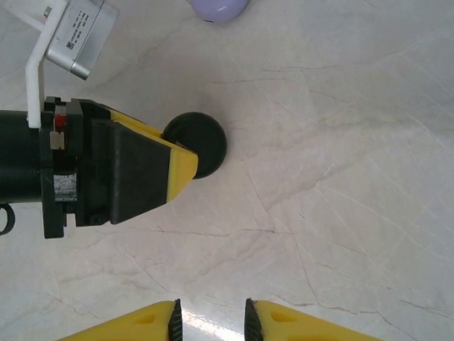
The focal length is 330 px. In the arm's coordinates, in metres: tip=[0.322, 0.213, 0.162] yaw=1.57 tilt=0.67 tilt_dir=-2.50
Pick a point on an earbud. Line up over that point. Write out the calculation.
Earbud: pixel (217, 5)
Going straight down, the gripper lands at: (306, 255)
Gap right in the picture ≈ -0.054 m
Gap up in the picture ≈ 0.184 m
Picture right, in the arm's axes = (cos(yaw), sin(yaw)) = (cos(1.57), sin(1.57)) = (0.001, 1.000)
Picture up, in the arm's axes = (-sin(yaw), cos(yaw)) = (-1.000, 0.001)
Move = gap right × picture right + gap up × picture up = -0.054 × (0.001, 1.000) + 0.184 × (-1.000, 0.001) = (-0.184, -0.054) m
Goal = tip + move = (0.322, 0.213) + (-0.184, -0.054) = (0.138, 0.159) m
Length of the move = √((-0.184)² + (-0.054)²) = 0.192 m
Lined up already (within 0.02 m)? 0.192 ≥ 0.02, so no
